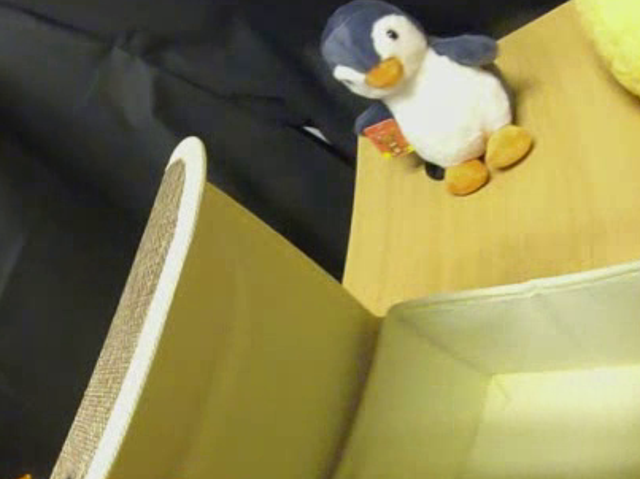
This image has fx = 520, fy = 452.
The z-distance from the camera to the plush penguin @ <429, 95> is forty-eight centimetres.
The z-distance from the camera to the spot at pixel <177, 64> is eighty-six centimetres.
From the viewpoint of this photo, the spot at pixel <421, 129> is fifty-one centimetres away.
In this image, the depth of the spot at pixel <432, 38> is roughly forty-seven centimetres.
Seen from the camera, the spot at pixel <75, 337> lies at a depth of sixty-seven centimetres.
